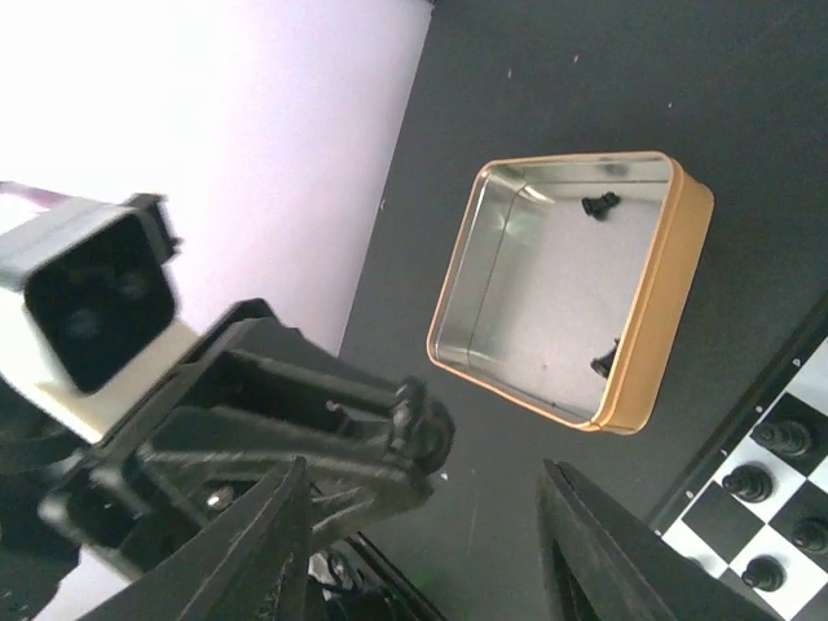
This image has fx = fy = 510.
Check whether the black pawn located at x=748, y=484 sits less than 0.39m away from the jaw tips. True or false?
True.
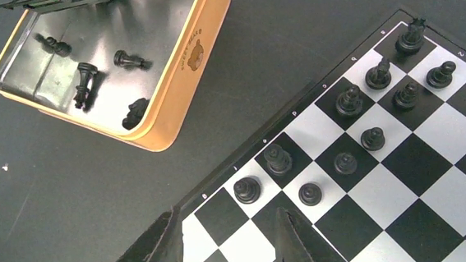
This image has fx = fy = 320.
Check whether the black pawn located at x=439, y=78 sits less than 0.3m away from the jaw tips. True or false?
True.
